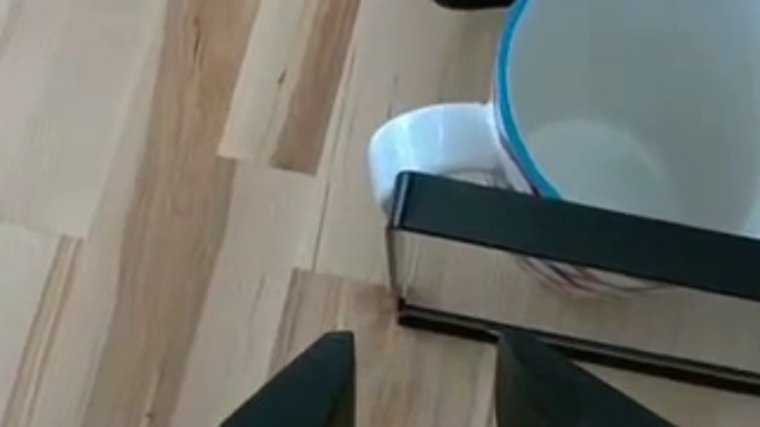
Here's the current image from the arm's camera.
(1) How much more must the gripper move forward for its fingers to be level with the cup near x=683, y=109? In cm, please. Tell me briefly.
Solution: 14 cm in the pointing direction.
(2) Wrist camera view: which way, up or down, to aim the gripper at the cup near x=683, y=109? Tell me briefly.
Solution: Nudge it up.
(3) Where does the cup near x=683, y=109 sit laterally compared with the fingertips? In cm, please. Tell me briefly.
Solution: Maybe 9 cm to the right.
